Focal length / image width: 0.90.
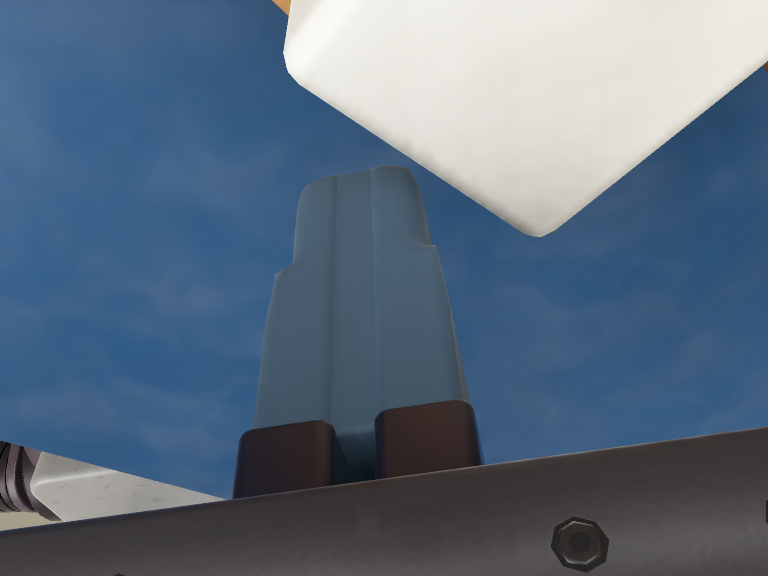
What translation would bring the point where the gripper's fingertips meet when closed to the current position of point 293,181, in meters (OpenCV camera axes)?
(-0.027, -0.026, 0.083)

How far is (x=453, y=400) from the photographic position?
79 mm

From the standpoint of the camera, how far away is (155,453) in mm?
321

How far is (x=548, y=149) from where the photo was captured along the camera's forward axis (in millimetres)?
95

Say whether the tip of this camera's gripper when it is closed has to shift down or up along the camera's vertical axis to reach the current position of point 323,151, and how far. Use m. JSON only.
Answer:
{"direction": "up", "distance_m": 0.033}

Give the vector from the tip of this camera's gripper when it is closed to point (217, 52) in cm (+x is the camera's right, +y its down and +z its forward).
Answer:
(-4.3, -5.5, 5.2)

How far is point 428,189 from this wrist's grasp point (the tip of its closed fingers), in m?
0.09

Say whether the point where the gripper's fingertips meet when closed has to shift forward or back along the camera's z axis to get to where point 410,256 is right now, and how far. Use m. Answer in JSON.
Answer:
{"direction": "back", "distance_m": 0.032}

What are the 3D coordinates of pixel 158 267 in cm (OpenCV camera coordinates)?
(-7.7, -0.7, 23.8)

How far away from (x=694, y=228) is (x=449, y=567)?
0.20m

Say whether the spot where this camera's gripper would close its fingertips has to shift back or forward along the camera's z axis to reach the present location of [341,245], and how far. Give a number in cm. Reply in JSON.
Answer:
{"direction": "back", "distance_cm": 2.6}

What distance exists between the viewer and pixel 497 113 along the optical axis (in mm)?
91

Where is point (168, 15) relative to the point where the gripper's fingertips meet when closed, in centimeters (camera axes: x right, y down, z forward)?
(-5.3, -6.2, 4.5)

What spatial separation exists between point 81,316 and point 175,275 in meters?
0.04

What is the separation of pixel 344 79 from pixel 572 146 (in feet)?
0.11

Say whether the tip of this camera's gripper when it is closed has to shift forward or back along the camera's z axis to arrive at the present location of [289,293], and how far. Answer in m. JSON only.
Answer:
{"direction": "back", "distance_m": 0.032}

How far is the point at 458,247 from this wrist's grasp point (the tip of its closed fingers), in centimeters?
10.8

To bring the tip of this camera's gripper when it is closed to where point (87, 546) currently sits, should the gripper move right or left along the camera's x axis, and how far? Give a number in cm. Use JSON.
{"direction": "left", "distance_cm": 2.9}

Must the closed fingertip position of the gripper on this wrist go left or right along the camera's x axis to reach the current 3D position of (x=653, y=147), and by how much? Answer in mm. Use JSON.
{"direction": "right", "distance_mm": 38}

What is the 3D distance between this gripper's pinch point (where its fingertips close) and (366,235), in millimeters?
26
